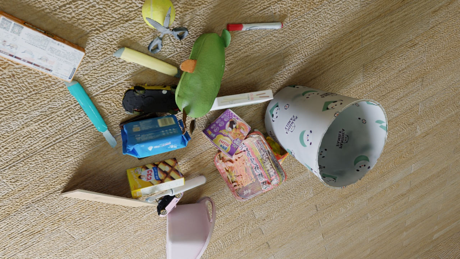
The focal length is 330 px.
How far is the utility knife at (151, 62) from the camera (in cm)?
74.2
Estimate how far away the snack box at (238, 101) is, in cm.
85.6
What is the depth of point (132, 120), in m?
0.834
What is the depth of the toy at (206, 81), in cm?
74.4
